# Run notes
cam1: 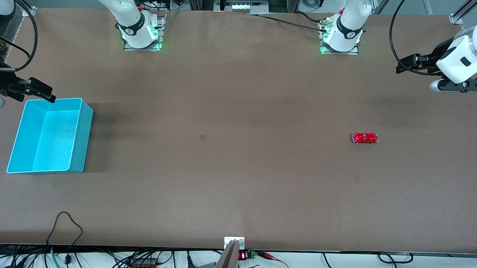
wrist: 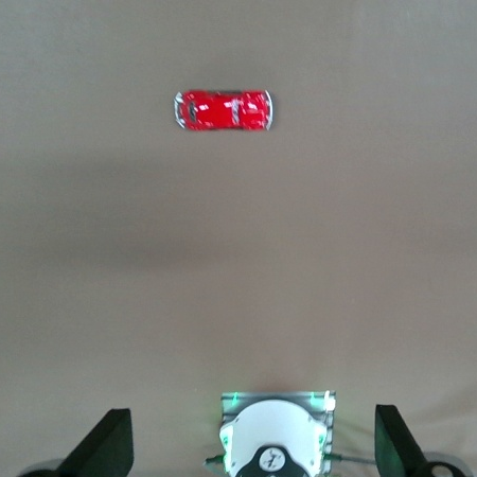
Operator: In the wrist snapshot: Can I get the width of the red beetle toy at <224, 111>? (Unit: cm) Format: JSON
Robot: {"value_cm": 4.1}
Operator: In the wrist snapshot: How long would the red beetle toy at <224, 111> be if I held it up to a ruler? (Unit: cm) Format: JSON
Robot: {"value_cm": 11.9}
